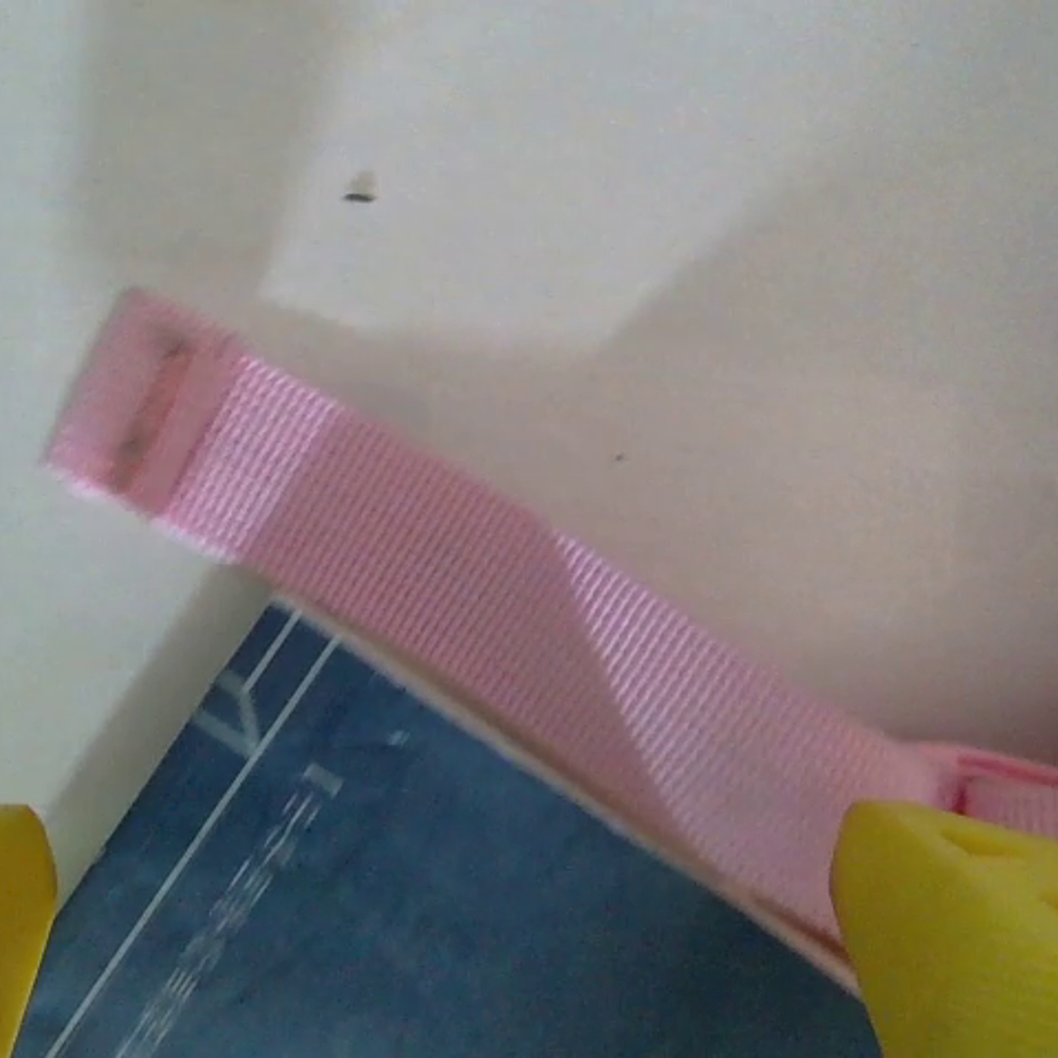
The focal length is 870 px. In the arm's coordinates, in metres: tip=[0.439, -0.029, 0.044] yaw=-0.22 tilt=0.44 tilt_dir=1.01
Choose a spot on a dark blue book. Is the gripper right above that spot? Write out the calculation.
Dark blue book: pixel (426, 904)
Going straight down, the gripper lands at: (426, 814)
Gap right in the image ≈ -0.001 m
Gap up in the image ≈ -0.010 m
Image right, in the arm's axes = (cos(yaw), sin(yaw)) = (cos(-0.22), sin(-0.22)) = (0.976, -0.218)
Image up, in the arm's axes = (-sin(yaw), cos(yaw)) = (0.218, 0.976)
Move = gap right × image right + gap up × image up = -0.001 × (0.976, -0.218) + (-0.010) × (0.218, 0.976) = (-0.003, -0.010) m
Goal = tip + move = (0.439, -0.029) + (-0.003, -0.010) = (0.436, -0.039) m
Length of the move = √((-0.003)² + (-0.010)²) = 0.010 m
Lined up (within 0.02 m)? 0.010 < 0.02, so yes
